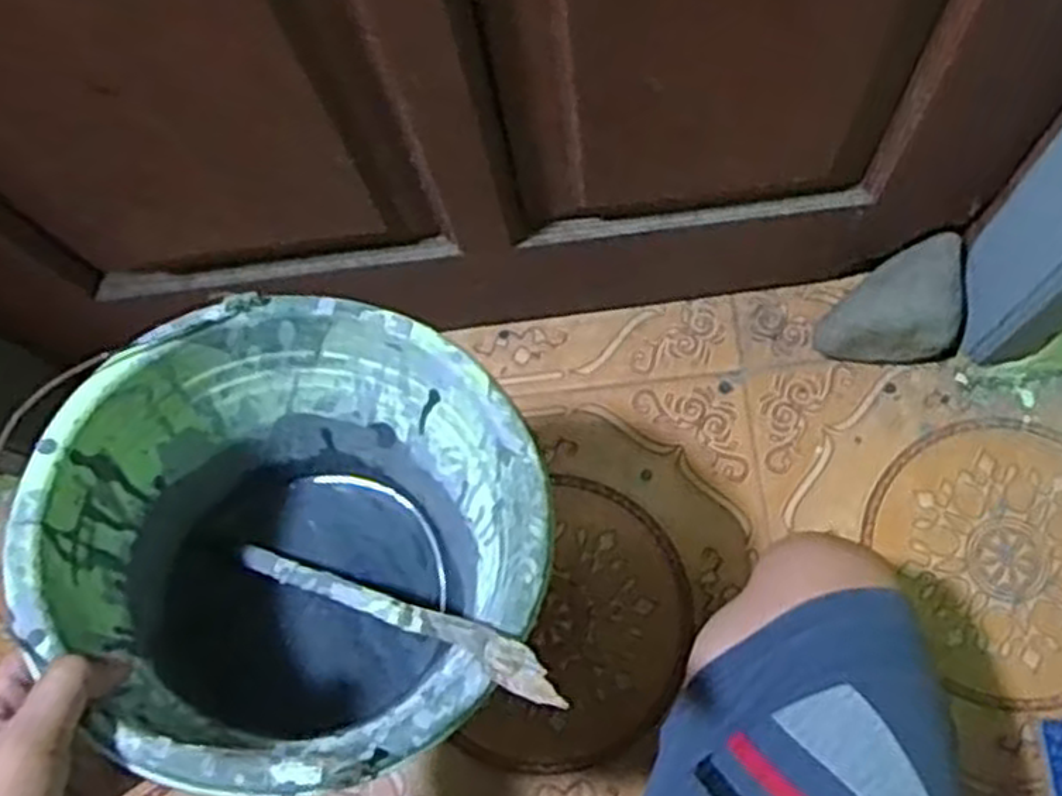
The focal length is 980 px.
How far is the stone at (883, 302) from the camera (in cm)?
87.7
